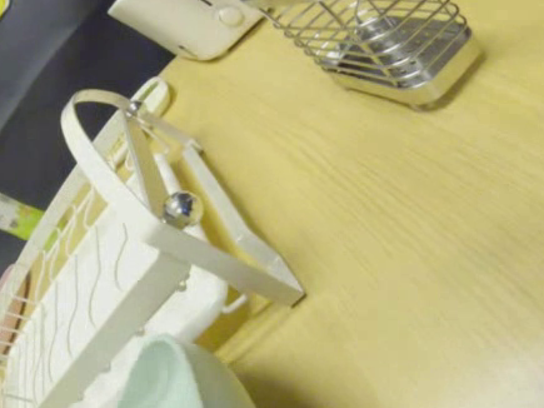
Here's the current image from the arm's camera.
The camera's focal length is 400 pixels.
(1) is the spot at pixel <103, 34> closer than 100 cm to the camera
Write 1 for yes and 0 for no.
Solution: 1
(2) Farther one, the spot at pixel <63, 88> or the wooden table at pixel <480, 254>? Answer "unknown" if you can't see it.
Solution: The spot at pixel <63, 88>.
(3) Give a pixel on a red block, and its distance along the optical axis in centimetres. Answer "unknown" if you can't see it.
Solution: unknown
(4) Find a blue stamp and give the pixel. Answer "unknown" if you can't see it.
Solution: unknown
